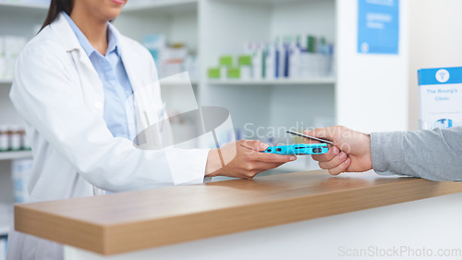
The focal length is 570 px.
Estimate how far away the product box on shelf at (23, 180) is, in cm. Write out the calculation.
Opposite edges: (22, 159), (20, 202)
True size ≈ 26.3 cm
Apparent size = √((22 - 20)² + (202 - 159)²) = 43 px
Depth = focal length · true size / apparent size = 570 · 26.3 / 43 = 348.6 cm
